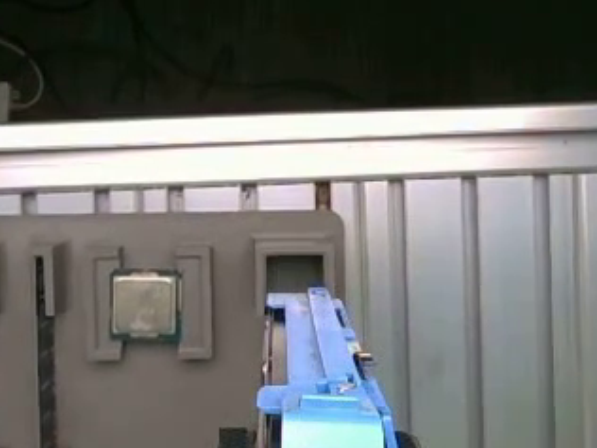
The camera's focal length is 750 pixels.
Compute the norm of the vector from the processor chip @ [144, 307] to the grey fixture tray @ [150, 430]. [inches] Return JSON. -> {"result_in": 2.7}
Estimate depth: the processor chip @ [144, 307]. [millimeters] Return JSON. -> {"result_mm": 388}
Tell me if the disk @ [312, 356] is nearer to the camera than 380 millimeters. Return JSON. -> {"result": true}
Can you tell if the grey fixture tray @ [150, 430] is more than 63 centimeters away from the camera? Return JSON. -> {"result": false}
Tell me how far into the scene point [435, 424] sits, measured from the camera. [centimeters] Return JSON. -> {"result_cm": 42.2}
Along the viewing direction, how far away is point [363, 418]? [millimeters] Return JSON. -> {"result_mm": 134}
